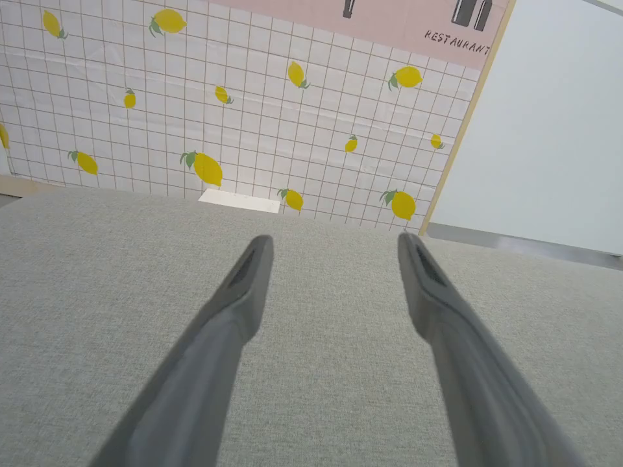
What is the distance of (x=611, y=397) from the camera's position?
10.02 inches

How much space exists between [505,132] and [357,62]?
56.2cm

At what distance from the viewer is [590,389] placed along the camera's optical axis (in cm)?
25.8

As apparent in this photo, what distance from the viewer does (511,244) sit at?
1.204 meters

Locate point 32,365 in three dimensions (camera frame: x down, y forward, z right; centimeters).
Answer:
(8.5, 20.3, -17.8)

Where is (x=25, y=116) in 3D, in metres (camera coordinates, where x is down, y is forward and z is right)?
(-0.312, 0.822, -0.761)

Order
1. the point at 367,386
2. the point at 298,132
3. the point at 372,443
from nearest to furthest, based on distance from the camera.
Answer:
the point at 372,443, the point at 367,386, the point at 298,132

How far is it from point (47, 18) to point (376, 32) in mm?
769

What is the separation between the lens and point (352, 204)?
0.948 m

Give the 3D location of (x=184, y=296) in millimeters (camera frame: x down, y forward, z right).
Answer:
(53, 274, -108)

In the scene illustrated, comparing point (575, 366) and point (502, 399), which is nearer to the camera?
point (502, 399)

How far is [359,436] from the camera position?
7.81 inches

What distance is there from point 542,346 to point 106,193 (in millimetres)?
536

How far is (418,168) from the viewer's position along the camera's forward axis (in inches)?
34.89

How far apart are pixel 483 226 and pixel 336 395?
3.730 ft

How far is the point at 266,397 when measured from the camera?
21.1cm

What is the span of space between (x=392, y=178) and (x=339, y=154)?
17.4cm

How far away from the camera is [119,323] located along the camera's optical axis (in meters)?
0.241

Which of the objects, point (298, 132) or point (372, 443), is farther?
point (298, 132)

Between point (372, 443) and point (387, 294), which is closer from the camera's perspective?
point (372, 443)

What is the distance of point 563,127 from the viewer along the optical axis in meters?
0.963

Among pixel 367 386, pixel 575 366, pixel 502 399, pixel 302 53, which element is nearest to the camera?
pixel 502 399

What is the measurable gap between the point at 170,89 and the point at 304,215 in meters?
0.485
